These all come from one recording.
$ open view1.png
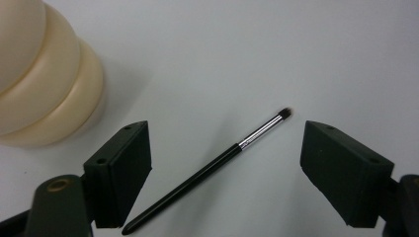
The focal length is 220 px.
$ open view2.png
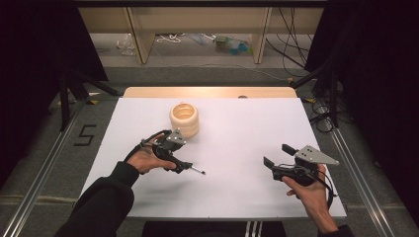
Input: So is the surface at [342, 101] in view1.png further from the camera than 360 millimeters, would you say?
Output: no
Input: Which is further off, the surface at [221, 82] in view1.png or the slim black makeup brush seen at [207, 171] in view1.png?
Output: the surface at [221, 82] in view1.png
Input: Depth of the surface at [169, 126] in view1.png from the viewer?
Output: 171 millimeters
